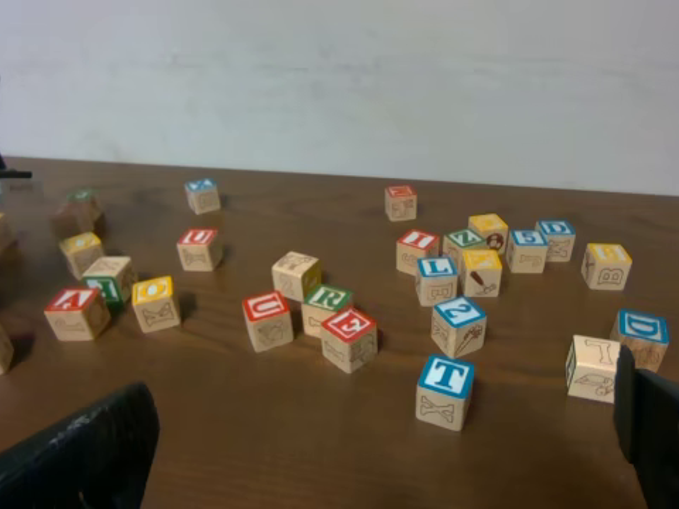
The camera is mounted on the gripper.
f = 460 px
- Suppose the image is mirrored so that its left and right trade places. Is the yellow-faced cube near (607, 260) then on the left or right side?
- Left
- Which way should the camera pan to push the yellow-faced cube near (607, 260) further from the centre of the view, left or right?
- Left
